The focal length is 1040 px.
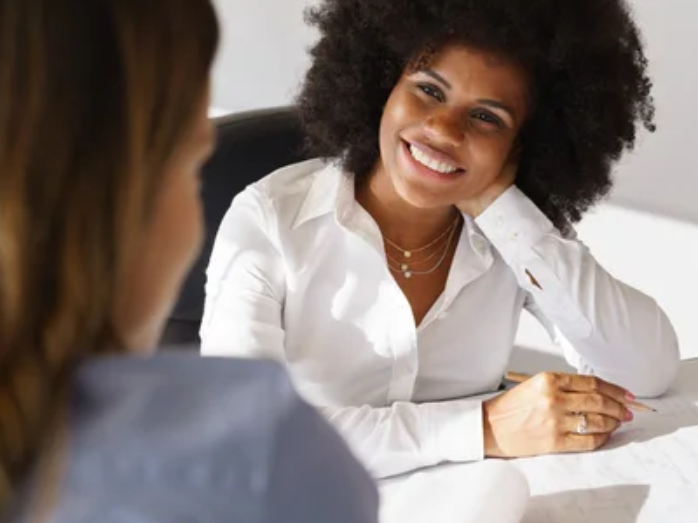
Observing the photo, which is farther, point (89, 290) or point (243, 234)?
point (243, 234)

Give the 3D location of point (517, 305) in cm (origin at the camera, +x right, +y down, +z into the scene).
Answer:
(23, 6, 141)

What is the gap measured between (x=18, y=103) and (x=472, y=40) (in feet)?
3.08

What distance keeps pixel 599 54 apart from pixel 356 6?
0.34m

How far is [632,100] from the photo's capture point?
1.40 meters

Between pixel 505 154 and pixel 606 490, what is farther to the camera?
pixel 505 154

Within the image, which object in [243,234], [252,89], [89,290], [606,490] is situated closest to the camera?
[89,290]

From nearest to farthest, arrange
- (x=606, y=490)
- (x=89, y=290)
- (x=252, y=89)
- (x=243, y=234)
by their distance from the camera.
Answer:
(x=89, y=290), (x=606, y=490), (x=243, y=234), (x=252, y=89)

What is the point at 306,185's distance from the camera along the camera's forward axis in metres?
1.37

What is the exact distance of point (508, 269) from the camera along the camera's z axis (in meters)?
1.39

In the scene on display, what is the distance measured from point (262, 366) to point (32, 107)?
156 millimetres

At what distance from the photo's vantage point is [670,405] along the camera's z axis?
119 cm

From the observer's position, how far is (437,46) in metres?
1.30

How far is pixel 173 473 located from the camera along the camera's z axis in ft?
1.46

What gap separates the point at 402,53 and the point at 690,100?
34.1 inches

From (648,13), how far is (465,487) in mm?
1276

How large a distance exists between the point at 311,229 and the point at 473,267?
0.74 ft

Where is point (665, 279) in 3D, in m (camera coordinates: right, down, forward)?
(0.67, 0.04, 2.18)

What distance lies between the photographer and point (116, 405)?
18.1 inches

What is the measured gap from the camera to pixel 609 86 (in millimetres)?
1345

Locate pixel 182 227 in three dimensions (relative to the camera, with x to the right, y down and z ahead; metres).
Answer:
(-0.09, -0.02, 0.53)

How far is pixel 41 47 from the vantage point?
0.41 meters
